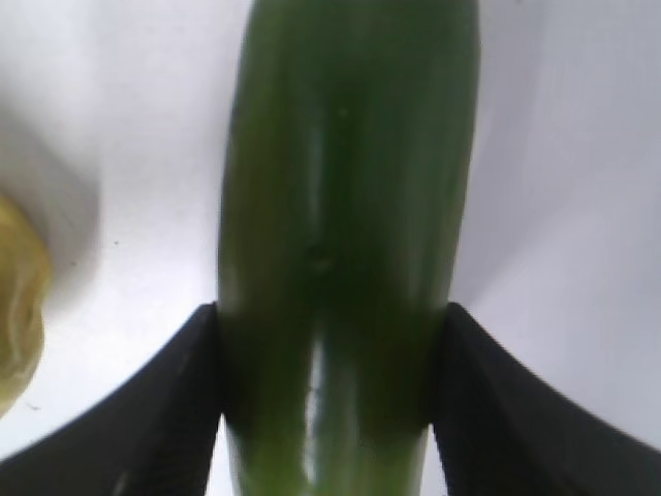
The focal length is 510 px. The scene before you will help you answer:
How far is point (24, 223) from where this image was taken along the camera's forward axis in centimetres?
12.6

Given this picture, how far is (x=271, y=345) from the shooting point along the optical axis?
0.096m

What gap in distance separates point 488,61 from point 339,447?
8.6 centimetres

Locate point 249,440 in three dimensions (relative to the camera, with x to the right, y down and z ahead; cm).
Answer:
(-1.7, 4.3, 10.4)

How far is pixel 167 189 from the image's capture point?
0.128 m

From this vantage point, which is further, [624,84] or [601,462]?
[624,84]

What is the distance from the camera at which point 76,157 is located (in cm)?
12.6

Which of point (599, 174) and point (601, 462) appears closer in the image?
point (601, 462)

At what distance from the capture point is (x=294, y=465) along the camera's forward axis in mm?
100

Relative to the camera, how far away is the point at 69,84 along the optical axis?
11.9 cm

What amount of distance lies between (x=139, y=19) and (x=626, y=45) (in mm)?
104

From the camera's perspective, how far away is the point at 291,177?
0.088m

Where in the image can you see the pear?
(19, 311)

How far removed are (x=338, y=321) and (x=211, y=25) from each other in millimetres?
70

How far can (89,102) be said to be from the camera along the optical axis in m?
0.121

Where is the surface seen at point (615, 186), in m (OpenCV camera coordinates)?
(0.066, -0.010, 0.119)

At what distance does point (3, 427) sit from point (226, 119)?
0.130 m

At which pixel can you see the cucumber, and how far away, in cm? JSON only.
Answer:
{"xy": [346, 238], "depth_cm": 8.8}
